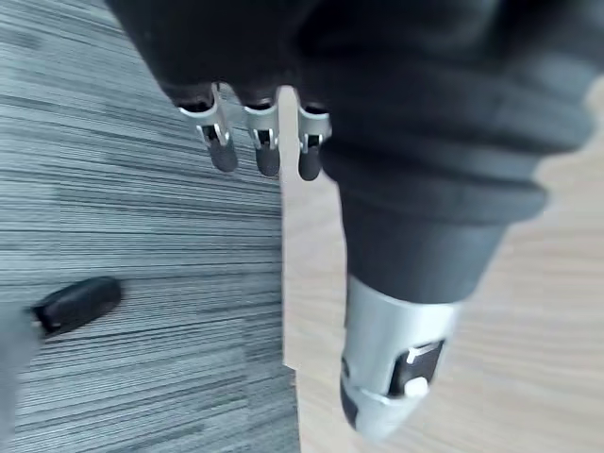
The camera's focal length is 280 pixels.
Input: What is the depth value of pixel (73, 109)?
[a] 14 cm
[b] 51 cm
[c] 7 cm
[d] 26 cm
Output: [b]
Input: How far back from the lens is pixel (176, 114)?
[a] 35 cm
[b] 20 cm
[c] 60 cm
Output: [c]
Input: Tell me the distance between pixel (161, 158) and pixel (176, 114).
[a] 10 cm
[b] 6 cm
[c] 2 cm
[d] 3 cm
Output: [a]
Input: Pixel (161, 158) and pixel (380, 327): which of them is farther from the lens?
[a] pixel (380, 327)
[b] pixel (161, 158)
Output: [b]
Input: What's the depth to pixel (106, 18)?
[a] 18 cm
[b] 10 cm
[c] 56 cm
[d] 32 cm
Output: [c]
